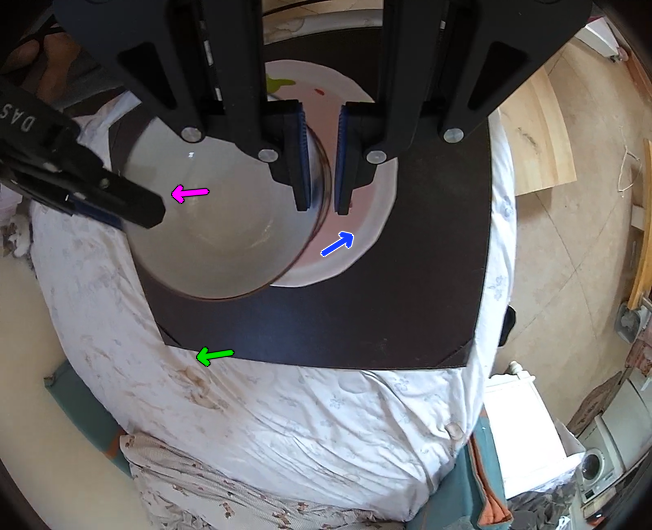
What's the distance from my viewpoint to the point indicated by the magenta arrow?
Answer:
Looking through the camera, the point indicated by the magenta arrow is about 13.1 centimetres away.
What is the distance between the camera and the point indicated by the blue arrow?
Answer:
The image puts the point indicated by the blue arrow at a depth of 20.5 centimetres.
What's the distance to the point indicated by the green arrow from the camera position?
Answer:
The depth of the point indicated by the green arrow is 37.2 centimetres.
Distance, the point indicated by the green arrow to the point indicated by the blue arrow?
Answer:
The 3D distance between the point indicated by the green arrow and the point indicated by the blue arrow comes to 33.9 centimetres.
